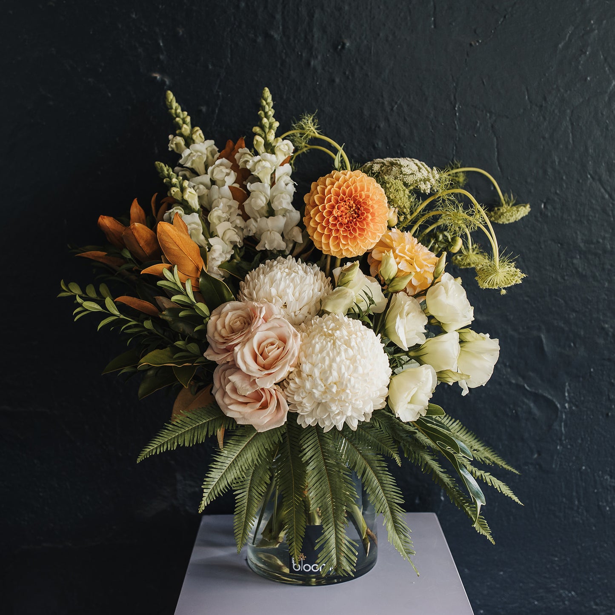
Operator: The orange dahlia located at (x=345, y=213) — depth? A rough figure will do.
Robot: approx. 874mm
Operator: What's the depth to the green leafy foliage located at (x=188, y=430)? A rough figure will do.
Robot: approx. 837mm
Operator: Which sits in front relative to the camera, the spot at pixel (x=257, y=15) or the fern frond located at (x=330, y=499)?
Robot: the fern frond located at (x=330, y=499)
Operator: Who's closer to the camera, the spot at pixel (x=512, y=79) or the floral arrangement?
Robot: the floral arrangement
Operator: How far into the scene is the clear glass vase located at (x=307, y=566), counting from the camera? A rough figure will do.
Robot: approx. 967mm
